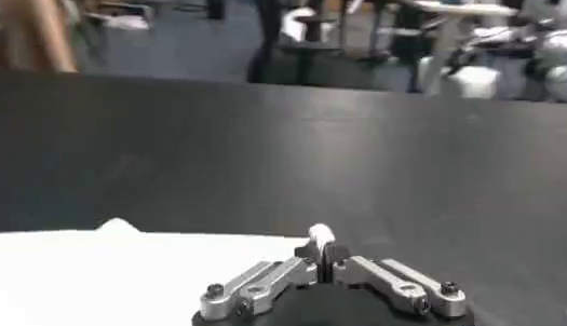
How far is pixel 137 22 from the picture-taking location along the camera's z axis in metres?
4.164

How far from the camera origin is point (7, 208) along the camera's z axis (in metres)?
0.255

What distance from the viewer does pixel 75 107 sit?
404mm

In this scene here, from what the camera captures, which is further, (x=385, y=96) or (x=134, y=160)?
(x=385, y=96)

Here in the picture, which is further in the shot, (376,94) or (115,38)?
(115,38)

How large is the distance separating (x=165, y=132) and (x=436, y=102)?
13.60 inches

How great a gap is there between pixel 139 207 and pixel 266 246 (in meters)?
0.102

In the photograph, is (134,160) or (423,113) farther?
(423,113)

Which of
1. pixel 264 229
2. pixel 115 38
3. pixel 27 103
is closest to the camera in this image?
pixel 264 229

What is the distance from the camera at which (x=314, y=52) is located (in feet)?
4.312

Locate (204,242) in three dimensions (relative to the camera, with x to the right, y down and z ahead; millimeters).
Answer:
(-50, 50, 226)

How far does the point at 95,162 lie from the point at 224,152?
0.357 feet

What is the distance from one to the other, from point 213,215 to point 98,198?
0.291 feet

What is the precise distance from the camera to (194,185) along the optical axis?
0.940 ft

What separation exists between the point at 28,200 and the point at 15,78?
301 mm

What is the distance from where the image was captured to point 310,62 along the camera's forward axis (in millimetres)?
1410

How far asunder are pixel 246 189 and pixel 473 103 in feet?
1.174

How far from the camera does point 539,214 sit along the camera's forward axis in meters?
0.265

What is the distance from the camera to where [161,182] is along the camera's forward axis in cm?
28.8

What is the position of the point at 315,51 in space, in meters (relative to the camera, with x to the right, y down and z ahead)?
(0.123, -0.417, 1.314)

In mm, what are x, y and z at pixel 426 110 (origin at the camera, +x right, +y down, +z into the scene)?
(181, -66, 437)

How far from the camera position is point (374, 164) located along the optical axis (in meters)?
0.322

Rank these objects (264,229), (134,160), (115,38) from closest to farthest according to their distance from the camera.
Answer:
(264,229) < (134,160) < (115,38)
